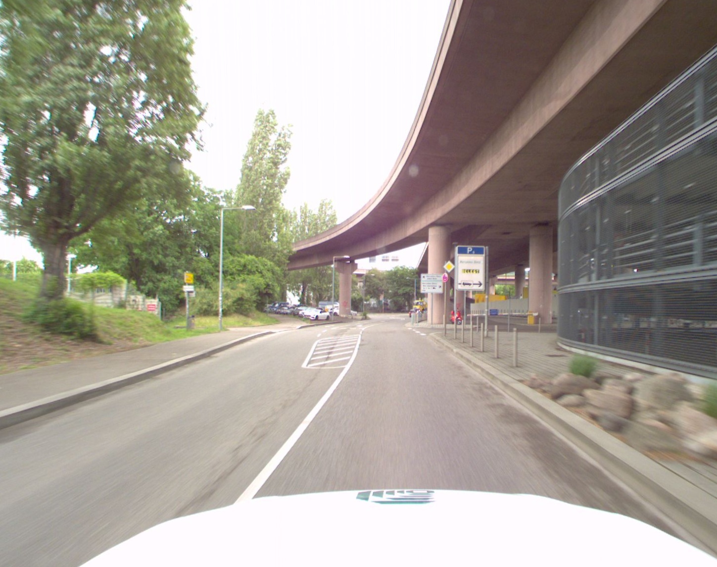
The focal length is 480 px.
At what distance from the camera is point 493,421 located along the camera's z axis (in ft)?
20.6

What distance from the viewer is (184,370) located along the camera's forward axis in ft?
42.6

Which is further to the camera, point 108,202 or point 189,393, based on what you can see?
point 108,202

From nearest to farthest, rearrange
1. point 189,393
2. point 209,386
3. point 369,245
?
point 189,393 → point 209,386 → point 369,245

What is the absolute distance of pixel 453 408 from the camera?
7269 millimetres

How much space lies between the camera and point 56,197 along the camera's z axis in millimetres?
17536

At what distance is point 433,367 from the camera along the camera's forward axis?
1232cm

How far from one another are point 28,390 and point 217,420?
14.1 feet

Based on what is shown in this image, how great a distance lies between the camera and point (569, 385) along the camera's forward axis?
7.17 metres

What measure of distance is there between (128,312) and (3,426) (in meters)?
20.8

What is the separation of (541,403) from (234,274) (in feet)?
150

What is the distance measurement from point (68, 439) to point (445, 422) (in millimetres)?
4765

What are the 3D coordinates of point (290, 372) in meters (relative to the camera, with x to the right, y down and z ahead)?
(-1.63, 2.20, 11.97)

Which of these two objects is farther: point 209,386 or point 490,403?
point 209,386

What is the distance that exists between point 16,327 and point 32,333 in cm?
45

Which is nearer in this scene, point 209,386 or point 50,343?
point 209,386

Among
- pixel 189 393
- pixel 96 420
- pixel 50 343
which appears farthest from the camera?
pixel 50 343

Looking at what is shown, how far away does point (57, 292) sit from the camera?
17482 millimetres

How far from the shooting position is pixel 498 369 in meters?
10.4

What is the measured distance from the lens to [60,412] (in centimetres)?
775

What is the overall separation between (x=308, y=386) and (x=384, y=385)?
5.03 ft

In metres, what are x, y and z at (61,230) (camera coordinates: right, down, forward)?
(-10.10, -1.78, 17.31)

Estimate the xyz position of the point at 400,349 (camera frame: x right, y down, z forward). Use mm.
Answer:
(1645, 2457, 17927)
